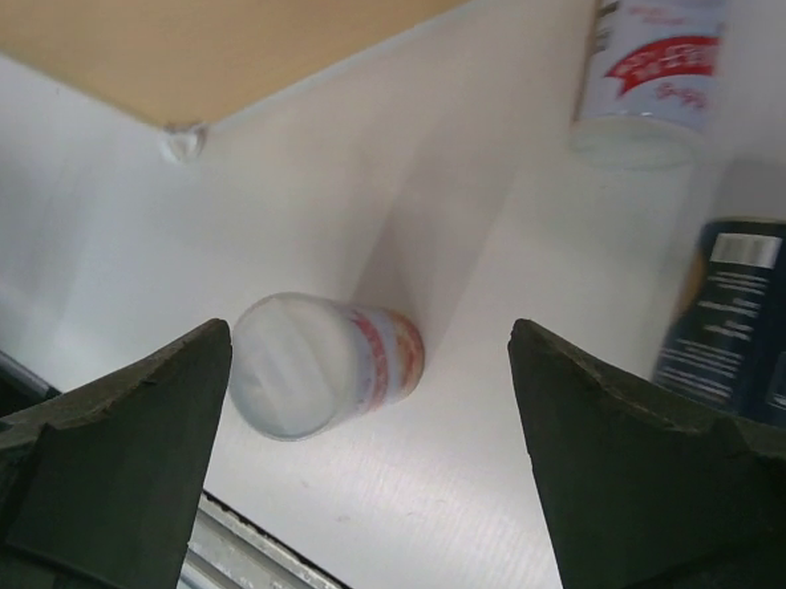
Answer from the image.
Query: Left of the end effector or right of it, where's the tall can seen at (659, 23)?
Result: Right.
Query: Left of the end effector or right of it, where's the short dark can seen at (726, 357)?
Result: Right.
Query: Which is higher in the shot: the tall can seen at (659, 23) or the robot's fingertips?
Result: The tall can seen at (659, 23).
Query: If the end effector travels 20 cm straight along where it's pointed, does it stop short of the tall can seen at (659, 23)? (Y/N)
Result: N.
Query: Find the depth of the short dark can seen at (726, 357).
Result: 21.6 cm.
